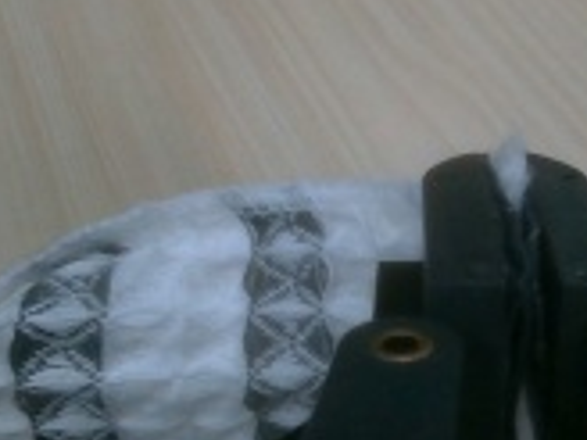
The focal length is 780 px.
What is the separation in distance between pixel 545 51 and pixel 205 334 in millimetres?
194

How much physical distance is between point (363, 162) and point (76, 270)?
14.6 centimetres

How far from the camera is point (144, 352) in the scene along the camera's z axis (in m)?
0.109

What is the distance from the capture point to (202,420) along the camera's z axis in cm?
11.3

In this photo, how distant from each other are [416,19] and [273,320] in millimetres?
192

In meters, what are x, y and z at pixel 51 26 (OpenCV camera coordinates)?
(-0.087, -0.071, 0.298)

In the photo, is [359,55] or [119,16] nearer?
[359,55]

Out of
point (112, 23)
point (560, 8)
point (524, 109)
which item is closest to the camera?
point (524, 109)

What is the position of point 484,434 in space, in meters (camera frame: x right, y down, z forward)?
(0.020, 0.022, 0.080)

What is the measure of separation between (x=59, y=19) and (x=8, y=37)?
0.018 meters

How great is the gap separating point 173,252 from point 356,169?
0.448ft

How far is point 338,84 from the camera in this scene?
26.6 centimetres

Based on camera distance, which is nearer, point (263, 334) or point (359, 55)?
point (263, 334)

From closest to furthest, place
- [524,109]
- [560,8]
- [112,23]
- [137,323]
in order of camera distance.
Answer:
[137,323], [524,109], [560,8], [112,23]

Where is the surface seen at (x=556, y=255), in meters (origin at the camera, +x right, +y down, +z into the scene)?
(0.028, 0.004, 0.080)

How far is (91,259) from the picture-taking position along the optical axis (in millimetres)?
118

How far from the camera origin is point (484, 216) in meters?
0.091

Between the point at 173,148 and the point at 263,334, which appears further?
the point at 173,148

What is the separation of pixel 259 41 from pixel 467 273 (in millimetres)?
215

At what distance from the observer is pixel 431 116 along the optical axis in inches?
9.96

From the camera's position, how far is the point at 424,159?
245mm

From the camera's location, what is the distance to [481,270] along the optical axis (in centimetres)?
8.1

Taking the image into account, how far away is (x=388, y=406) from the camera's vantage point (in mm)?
64
